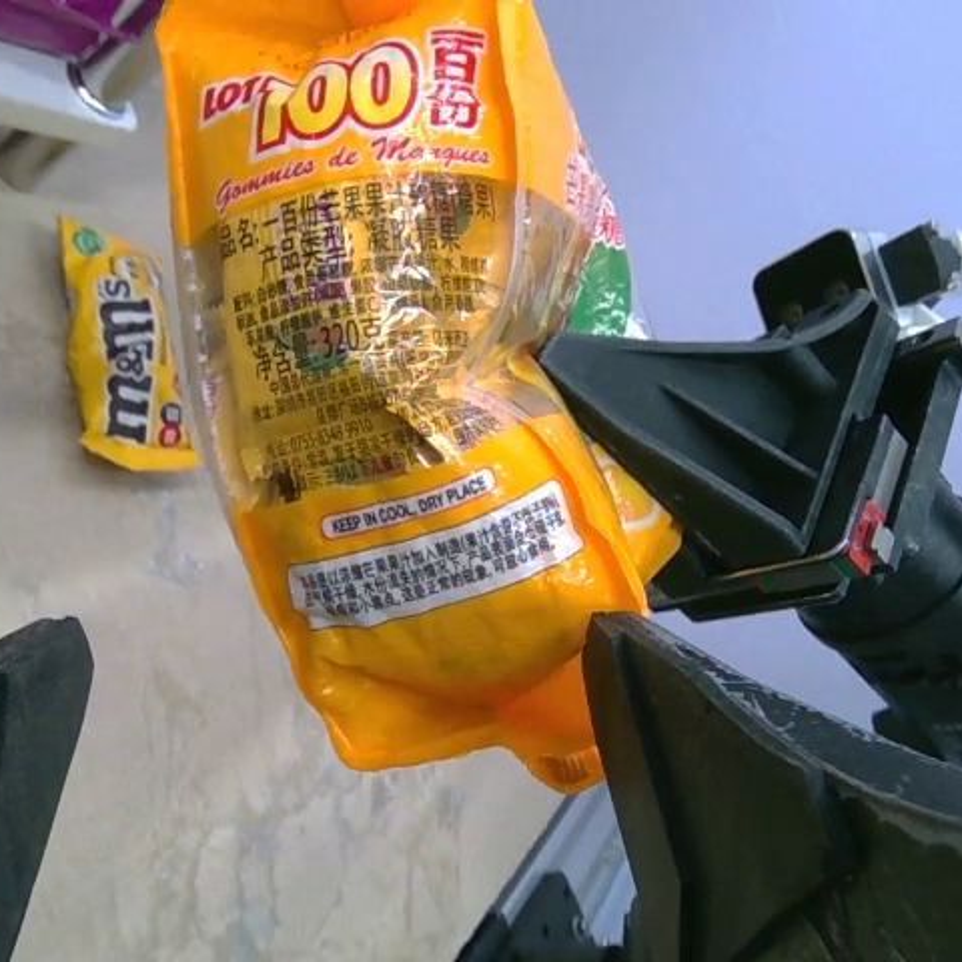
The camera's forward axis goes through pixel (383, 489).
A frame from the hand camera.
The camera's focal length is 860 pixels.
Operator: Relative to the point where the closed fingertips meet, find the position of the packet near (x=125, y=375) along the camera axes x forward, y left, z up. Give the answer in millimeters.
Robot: (243, 110, 77)
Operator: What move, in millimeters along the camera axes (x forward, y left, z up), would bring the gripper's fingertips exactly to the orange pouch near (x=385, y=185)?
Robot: (9, -8, 80)
